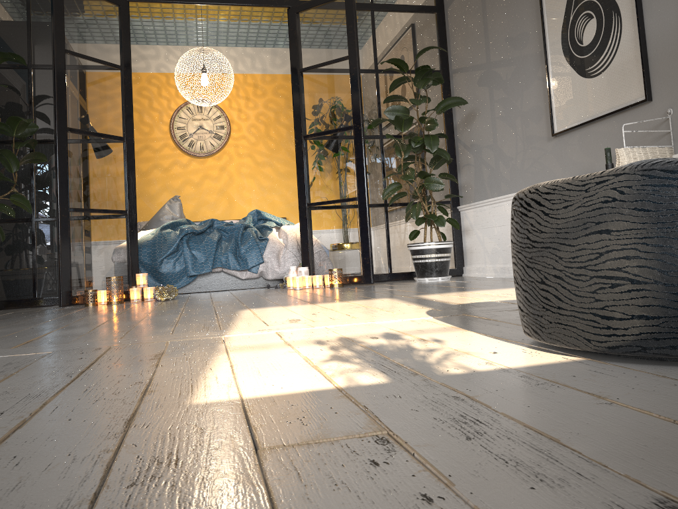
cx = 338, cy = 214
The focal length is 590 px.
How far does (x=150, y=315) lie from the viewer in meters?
2.77

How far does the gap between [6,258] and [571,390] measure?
4.35 m

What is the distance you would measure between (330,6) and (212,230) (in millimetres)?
2162

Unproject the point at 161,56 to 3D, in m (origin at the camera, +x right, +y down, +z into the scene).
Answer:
(-2.18, -1.94, 7.22)

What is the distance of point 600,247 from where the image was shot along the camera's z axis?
3.32 feet

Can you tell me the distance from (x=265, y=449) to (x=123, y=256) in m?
3.95

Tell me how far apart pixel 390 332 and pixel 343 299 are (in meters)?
1.46

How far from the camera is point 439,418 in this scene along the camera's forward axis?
0.75 metres

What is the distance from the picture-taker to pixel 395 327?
1.72 meters

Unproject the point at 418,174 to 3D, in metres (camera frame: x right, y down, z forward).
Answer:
(0.61, -0.31, 4.52)

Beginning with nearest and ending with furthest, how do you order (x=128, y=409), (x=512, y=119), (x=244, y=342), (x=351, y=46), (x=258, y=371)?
(x=128, y=409), (x=258, y=371), (x=244, y=342), (x=512, y=119), (x=351, y=46)

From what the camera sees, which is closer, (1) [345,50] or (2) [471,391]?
(2) [471,391]

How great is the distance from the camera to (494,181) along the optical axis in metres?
4.45

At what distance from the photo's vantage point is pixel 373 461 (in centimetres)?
61

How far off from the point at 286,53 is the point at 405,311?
6.01 m

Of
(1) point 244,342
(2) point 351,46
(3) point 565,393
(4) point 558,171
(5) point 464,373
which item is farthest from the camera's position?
(2) point 351,46

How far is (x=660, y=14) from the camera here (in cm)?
281

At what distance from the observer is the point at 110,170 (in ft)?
14.1

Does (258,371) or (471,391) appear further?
(258,371)

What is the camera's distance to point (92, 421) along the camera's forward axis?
848 millimetres

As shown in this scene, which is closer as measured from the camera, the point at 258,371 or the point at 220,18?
the point at 258,371

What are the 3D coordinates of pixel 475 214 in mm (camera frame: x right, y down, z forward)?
(1114, 0, 4774)

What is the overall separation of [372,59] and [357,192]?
1289 mm
